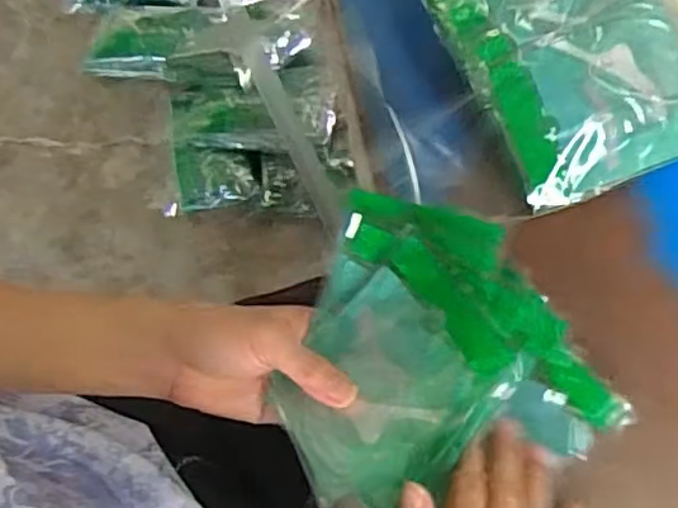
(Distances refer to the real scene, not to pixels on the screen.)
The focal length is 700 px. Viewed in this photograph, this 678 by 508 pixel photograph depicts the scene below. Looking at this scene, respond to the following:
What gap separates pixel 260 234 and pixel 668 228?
907mm

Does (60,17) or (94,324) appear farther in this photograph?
(60,17)

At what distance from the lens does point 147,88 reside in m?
1.422

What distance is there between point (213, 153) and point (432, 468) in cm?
100.0

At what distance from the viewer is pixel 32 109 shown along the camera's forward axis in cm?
145.7

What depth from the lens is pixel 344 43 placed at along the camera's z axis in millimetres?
616

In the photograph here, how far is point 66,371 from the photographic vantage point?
43.5cm

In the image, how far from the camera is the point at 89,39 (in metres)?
1.469

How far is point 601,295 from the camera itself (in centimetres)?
45.7

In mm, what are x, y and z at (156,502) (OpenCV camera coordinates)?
(-125, 171, 478)

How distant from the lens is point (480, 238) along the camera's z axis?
1.322 ft

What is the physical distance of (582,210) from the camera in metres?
0.471

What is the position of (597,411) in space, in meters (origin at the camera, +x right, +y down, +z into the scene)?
(0.156, 0.095, 0.418)

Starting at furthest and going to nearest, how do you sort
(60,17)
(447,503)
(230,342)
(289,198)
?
(60,17), (289,198), (230,342), (447,503)

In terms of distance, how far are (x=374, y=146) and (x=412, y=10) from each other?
6.11 inches

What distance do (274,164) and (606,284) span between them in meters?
0.888

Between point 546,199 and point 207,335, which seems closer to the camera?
point 207,335

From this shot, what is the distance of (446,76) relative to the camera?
604mm

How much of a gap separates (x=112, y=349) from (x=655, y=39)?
0.404 m

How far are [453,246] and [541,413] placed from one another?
0.116 m

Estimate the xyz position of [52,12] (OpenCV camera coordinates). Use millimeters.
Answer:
(-607, -512, 1523)

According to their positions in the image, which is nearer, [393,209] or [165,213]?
[393,209]

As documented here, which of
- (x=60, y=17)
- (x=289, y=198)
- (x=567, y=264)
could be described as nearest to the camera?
(x=567, y=264)
